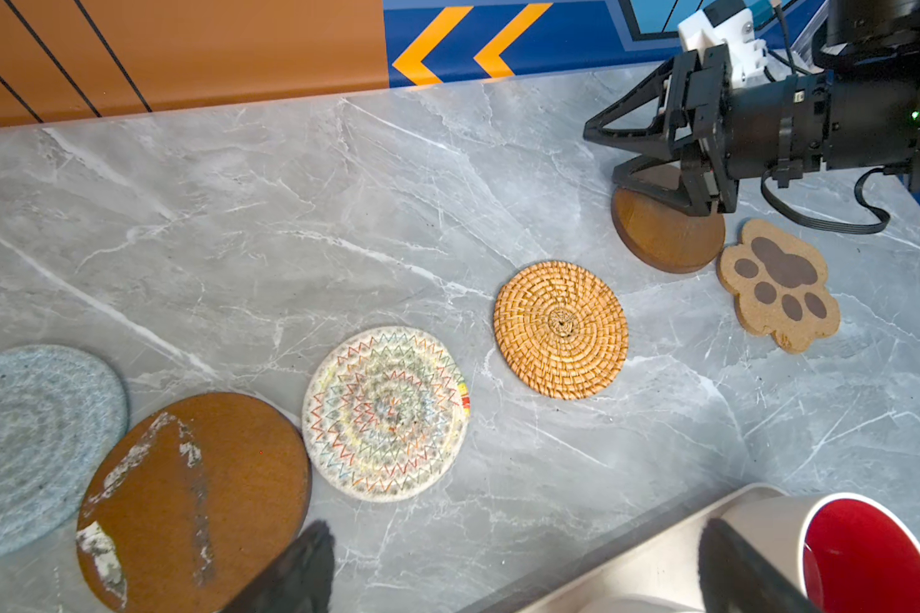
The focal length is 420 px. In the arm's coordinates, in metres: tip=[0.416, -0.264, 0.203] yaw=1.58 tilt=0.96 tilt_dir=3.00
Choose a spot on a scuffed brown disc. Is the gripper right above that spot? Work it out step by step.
Scuffed brown disc: pixel (194, 507)
Going straight down, the gripper lands at: (451, 543)
Offset right in the picture ≈ -0.142 m
Offset up in the picture ≈ 0.018 m
Picture right, in the arm's axes = (cos(yaw), sin(yaw)) = (cos(1.58), sin(1.58)) = (-0.009, 1.000)
Picture up, in the arm's axes = (-sin(yaw), cos(yaw)) = (-1.000, -0.009)
Move = offset right × picture right + offset up × picture up = -0.142 × (-0.009, 1.000) + 0.018 × (-1.000, -0.009) = (-0.017, -0.142) m
Goal = tip + move = (0.416, -0.264) + (-0.017, -0.142) = (0.399, -0.406) m
Length of the move = √((-0.017)² + (-0.142)²) = 0.143 m
Lined up (within 0.02 m)? 0.143 ≥ 0.02, so no
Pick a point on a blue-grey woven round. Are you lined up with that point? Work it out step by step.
Blue-grey woven round: pixel (31, 415)
Going straight down, the gripper lands at: (451, 543)
Offset right in the picture ≈ -0.238 m
Offset up in the picture ≈ 0.062 m
Picture right, in the arm's axes = (cos(yaw), sin(yaw)) = (cos(1.58), sin(1.58)) = (-0.009, 1.000)
Picture up, in the arm's axes = (-sin(yaw), cos(yaw)) = (-1.000, -0.009)
Move = offset right × picture right + offset up × picture up = -0.238 × (-0.009, 1.000) + 0.062 × (-1.000, -0.009) = (-0.060, -0.239) m
Goal = tip + move = (0.416, -0.264) + (-0.060, -0.239) = (0.356, -0.503) m
Length of the move = √((-0.060)² + (-0.239)²) = 0.246 m
Lined up (within 0.02 m)? 0.246 ≥ 0.02, so no
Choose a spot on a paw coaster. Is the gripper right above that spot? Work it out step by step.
Paw coaster: pixel (773, 270)
Going straight down, the gripper lands at: (451, 543)
Offset right in the picture ≈ 0.283 m
Offset up in the picture ≈ 0.206 m
Picture right, in the arm's axes = (cos(yaw), sin(yaw)) = (cos(1.58), sin(1.58)) = (-0.009, 1.000)
Picture up, in the arm's axes = (-sin(yaw), cos(yaw)) = (-1.000, -0.009)
Move = offset right × picture right + offset up × picture up = 0.283 × (-0.009, 1.000) + 0.206 × (-1.000, -0.009) = (-0.209, 0.281) m
Goal = tip + move = (0.416, -0.264) + (-0.209, 0.281) = (0.207, 0.017) m
Length of the move = √((-0.209)² + 0.281²) = 0.350 m
Lined up (within 0.02 m)? 0.350 ≥ 0.02, so no
